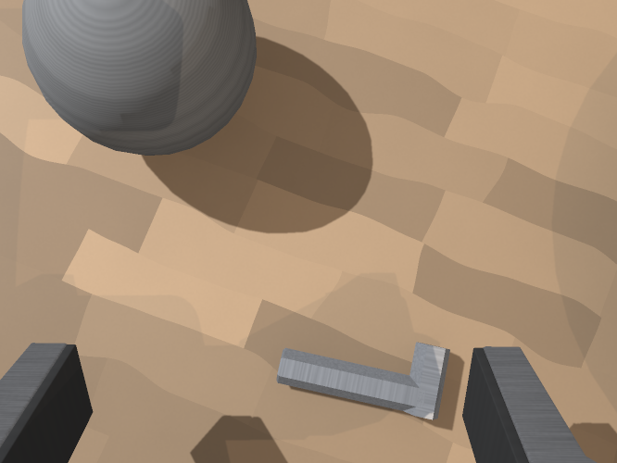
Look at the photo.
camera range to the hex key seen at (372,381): 15.1cm.
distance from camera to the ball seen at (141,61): 11.8cm.
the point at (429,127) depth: 17.0cm.
